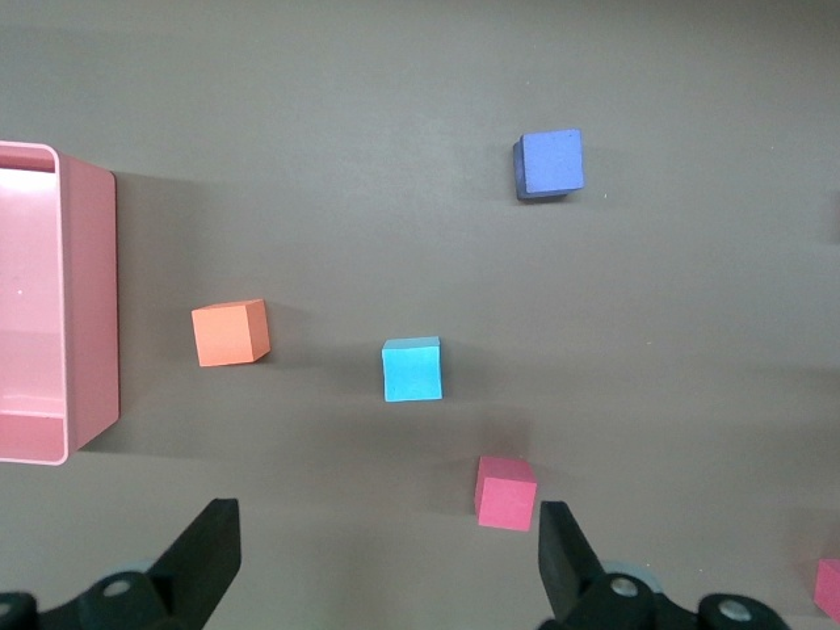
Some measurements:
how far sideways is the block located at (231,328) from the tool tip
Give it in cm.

Left 19.6 cm.

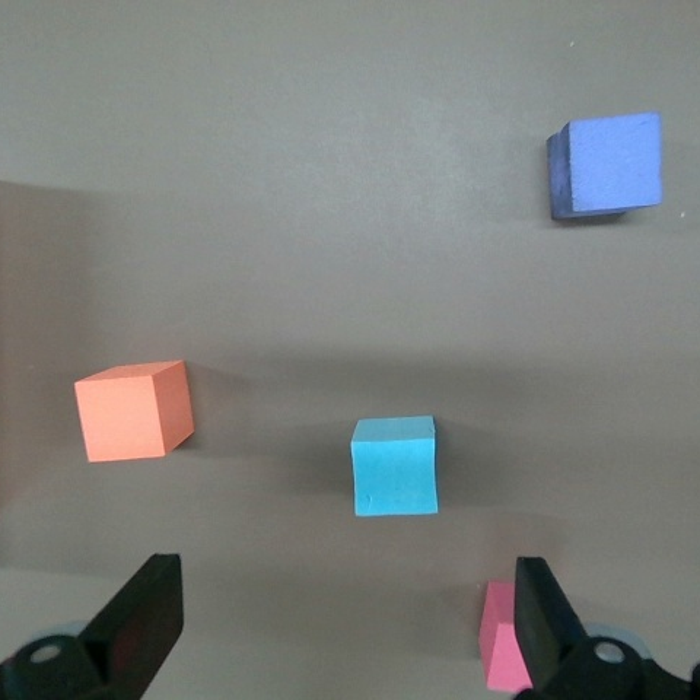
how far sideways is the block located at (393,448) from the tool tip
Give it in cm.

Right 1.4 cm.

